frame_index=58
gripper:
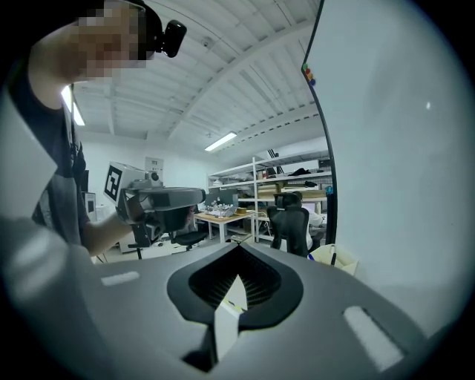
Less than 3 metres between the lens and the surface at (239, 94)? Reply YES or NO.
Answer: YES
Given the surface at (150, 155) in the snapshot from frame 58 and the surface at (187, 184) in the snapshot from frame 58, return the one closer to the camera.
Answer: Weighing the surface at (150, 155) in the snapshot from frame 58 against the surface at (187, 184) in the snapshot from frame 58 for camera distance, the nearer is the surface at (150, 155) in the snapshot from frame 58.
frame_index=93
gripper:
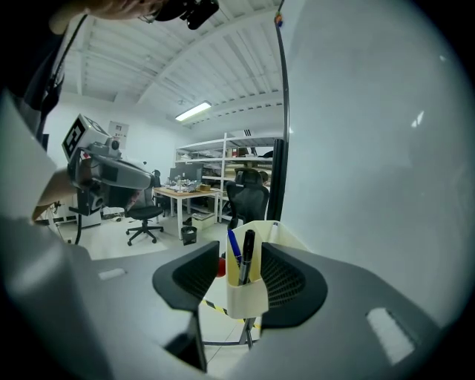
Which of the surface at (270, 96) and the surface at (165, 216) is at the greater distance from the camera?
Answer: Of the pair the surface at (270, 96) and the surface at (165, 216), the one farther out is the surface at (165, 216).
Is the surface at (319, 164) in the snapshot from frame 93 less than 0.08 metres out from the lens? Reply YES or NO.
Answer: NO
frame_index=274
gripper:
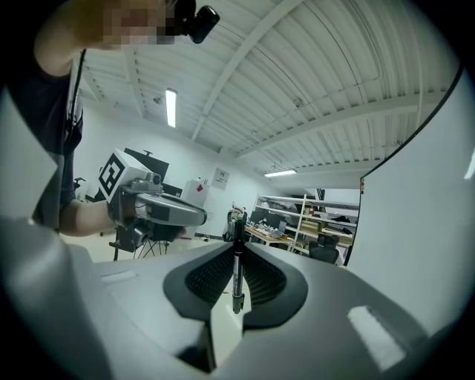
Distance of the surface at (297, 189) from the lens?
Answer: From the viewpoint of this photo, the surface at (297, 189) is 4.01 metres away.
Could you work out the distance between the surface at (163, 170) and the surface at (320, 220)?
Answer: Measured in 3D, the distance from the surface at (163, 170) to the surface at (320, 220) is 3.90 metres.
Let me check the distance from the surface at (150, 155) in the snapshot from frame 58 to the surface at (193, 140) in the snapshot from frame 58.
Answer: Going straight from the surface at (150, 155) in the snapshot from frame 58 to the surface at (193, 140) in the snapshot from frame 58 covers 1.32 metres.
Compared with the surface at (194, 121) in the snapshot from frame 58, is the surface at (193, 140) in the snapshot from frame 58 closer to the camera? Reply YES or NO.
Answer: NO
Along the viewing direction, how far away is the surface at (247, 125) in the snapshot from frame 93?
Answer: From the lens, the surface at (247, 125) in the snapshot from frame 93 is about 2.73 metres away.
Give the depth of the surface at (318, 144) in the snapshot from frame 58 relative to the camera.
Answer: The camera is separated from the surface at (318, 144) in the snapshot from frame 58 by 3.39 metres.
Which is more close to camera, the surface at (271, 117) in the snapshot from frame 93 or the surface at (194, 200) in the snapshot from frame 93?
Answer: From the camera's viewpoint, the closer of the surface at (271, 117) in the snapshot from frame 93 and the surface at (194, 200) in the snapshot from frame 93 is the surface at (271, 117) in the snapshot from frame 93.
